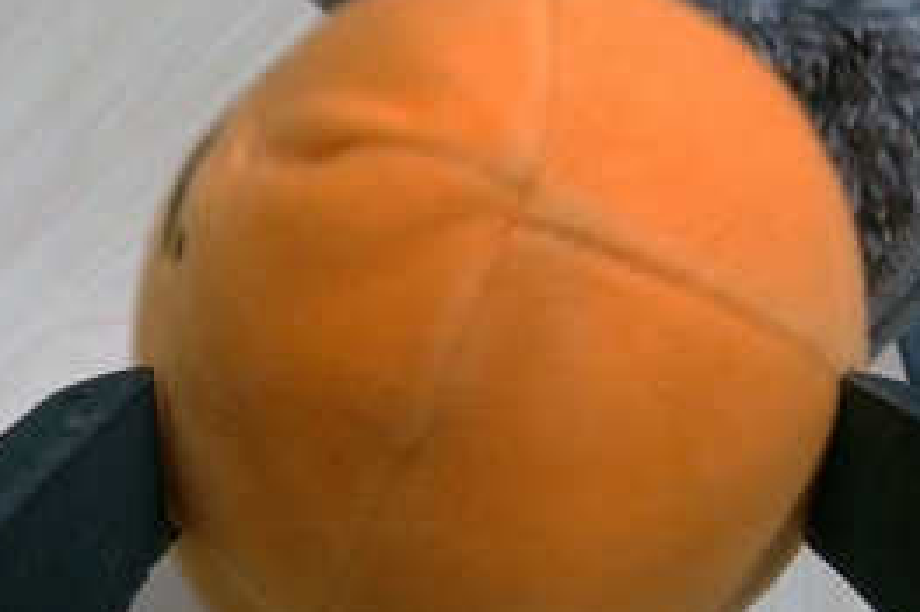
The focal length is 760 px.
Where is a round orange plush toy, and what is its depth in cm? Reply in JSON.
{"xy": [505, 326], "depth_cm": 8.3}
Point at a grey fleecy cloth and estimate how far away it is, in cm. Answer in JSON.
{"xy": [907, 71], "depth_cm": 11.0}
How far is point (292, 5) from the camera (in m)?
0.357
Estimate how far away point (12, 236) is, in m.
0.230
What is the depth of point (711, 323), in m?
0.074
